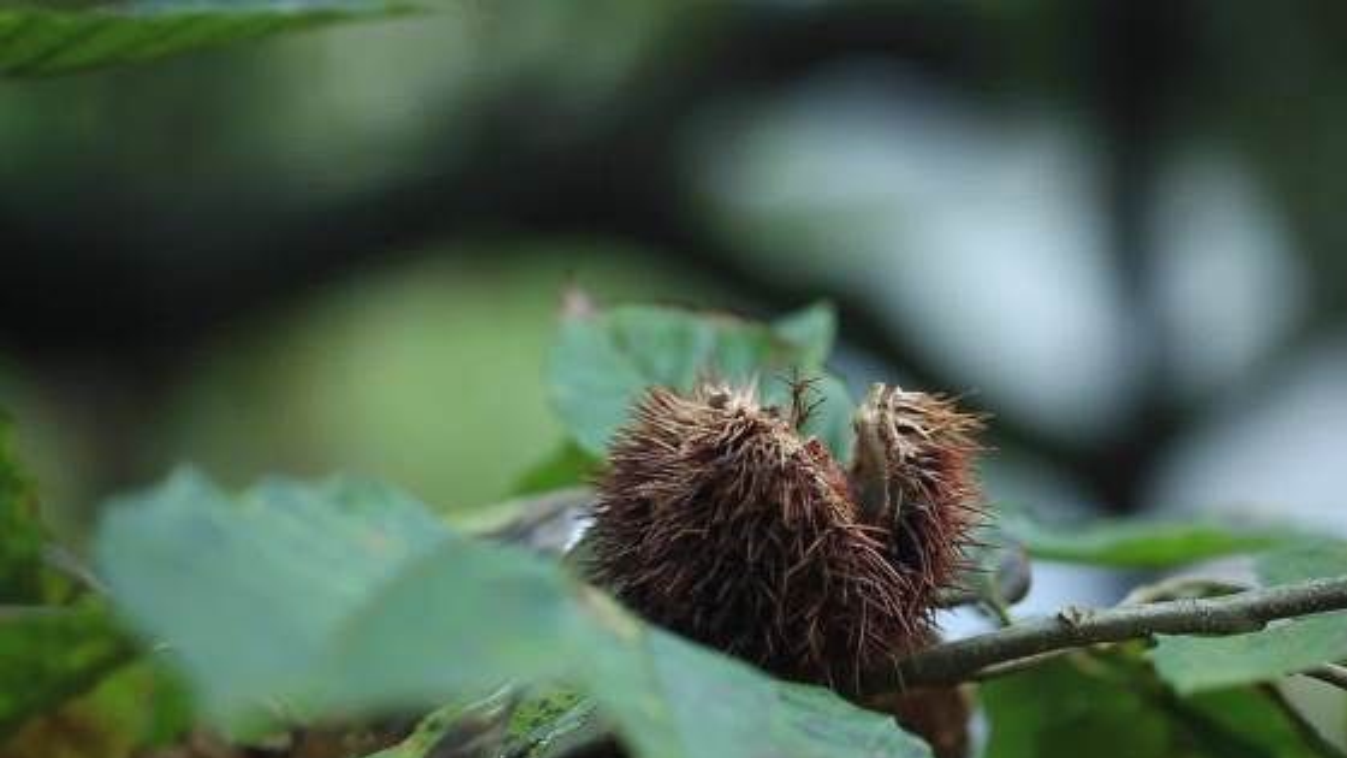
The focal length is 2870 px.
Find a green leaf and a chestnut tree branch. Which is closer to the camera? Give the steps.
Green leaf: pixel (325, 597), depth ≈ 33.0 cm
Chestnut tree branch: pixel (1259, 617), depth ≈ 41.3 cm
Compare the depths: 33.0 < 41.3
Answer: green leaf
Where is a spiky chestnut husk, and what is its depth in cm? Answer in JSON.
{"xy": [922, 528], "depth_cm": 47.0}
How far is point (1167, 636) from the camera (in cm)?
41.6
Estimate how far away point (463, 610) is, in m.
0.327
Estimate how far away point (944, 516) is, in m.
0.474
